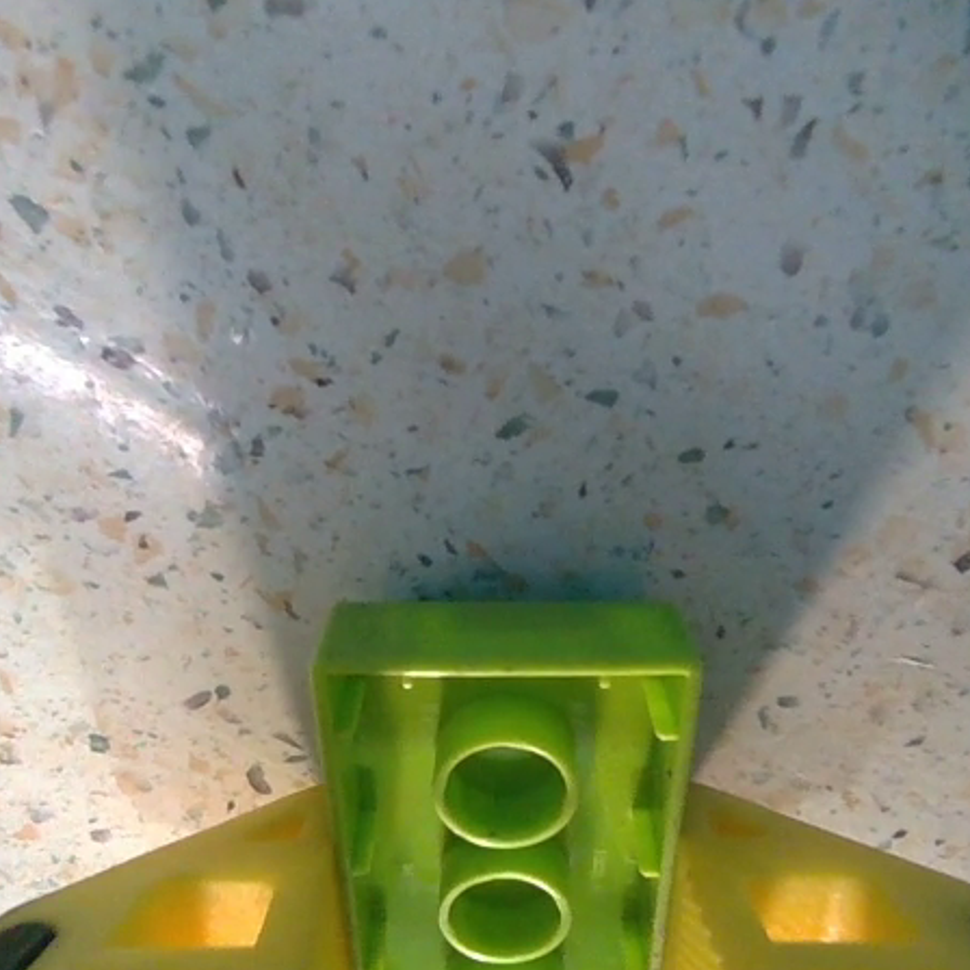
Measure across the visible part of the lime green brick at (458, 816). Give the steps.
True span ≈ 3.1 cm
Edge pixels: (334, 816), (678, 816)
Span in pixels = 678 - 334 = 344 px
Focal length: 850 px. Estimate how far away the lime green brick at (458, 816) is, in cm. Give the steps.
Distance = focal length * true span / span in pixels = 850 * 3.1 / 344 = 7.7 cm
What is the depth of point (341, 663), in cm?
7.1
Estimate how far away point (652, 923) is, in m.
0.08
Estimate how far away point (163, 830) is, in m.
0.09
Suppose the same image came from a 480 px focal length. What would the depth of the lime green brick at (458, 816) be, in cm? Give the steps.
Distance = focal length * true span / span in pixels = 480 * 3.1 / 344 = 4.3 cm
